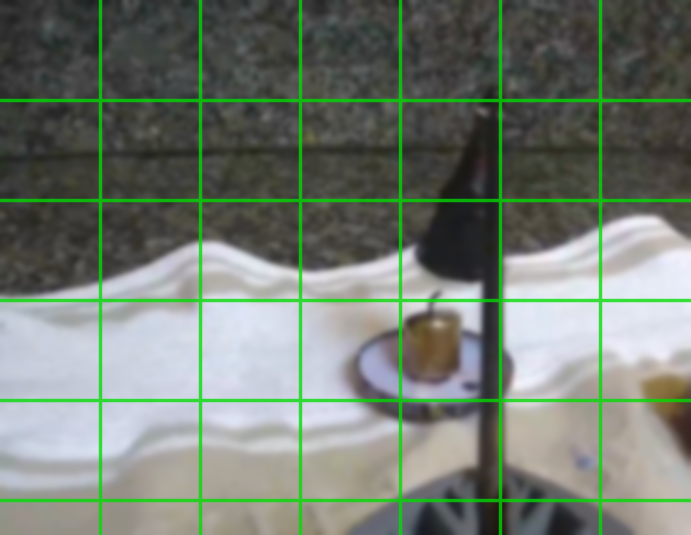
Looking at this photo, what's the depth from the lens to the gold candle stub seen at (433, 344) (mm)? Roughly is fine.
I'd say 241 millimeters.
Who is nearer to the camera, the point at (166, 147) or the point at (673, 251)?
The closer one is the point at (673, 251).
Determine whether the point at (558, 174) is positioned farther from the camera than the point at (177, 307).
yes
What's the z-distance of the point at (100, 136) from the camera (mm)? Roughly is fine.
Around 532 millimeters.
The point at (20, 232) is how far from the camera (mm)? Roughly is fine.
Looks like 394 millimeters.
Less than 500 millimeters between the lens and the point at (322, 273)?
yes
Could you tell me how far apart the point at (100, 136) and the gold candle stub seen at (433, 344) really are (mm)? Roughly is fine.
My estimate is 390 millimeters.
